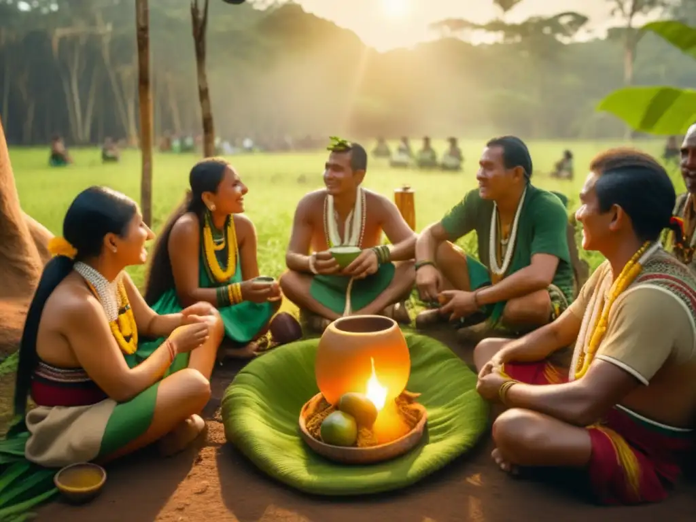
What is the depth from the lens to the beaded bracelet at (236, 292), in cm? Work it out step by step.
Opposite edges: (233, 283), (236, 304)
True size across the line of sight ≈ 14.3 cm
Size in the image = √((236 - 233)² + (304 - 283)²) = 21 px
Focal length ≈ 590 px
Distance = focal length × true size / size in the image = 590 × 14.3 / 21 = 401.8 cm
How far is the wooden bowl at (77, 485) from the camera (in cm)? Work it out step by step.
Opposite edges: (53, 481), (105, 481)
True size across the line of sight ≈ 22.7 cm
Size in the image = 105 - 53 = 52 px
Distance = focal length × true size / size in the image = 590 × 22.7 / 52 = 257.6 cm
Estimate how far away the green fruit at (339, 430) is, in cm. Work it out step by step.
Opposite edges: (320, 428), (357, 428)
True size across the line of sight ≈ 17.2 cm
Size in the image = 357 - 320 = 37 px
Distance = focal length × true size / size in the image = 590 × 17.2 / 37 = 274.3 cm
